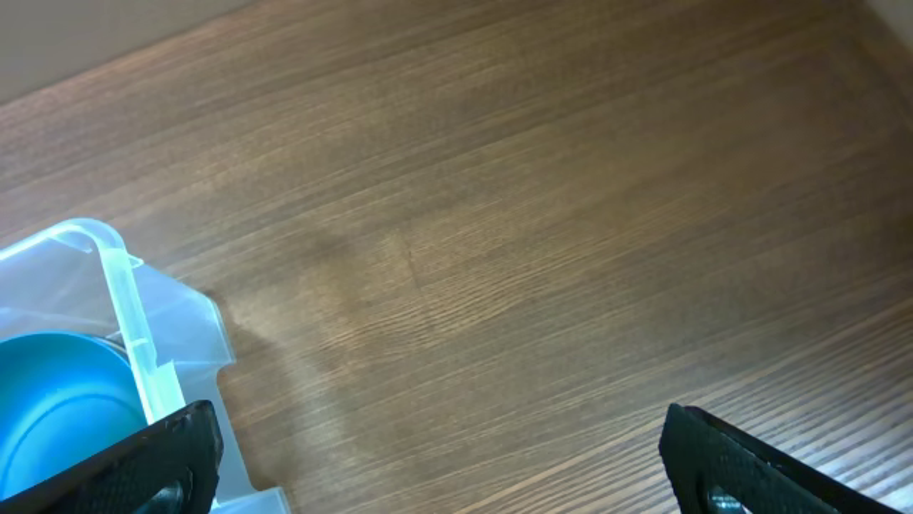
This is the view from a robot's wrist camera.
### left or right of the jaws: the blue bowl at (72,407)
left

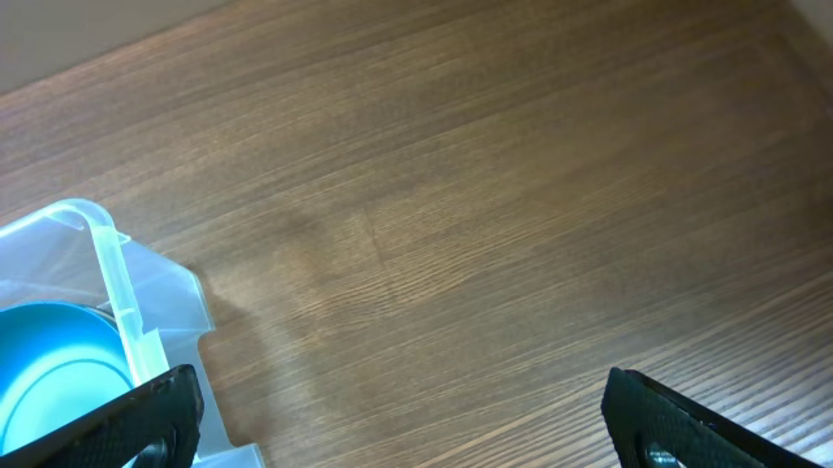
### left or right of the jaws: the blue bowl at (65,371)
left

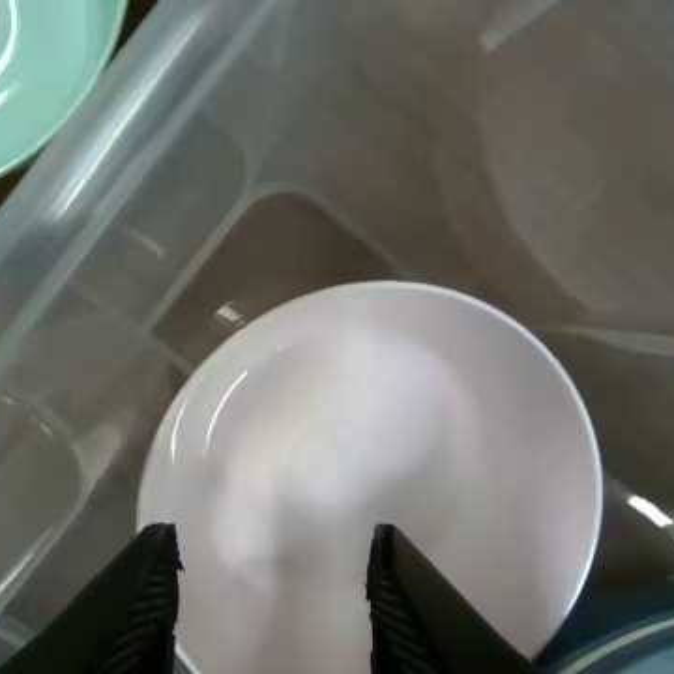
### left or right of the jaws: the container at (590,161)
right

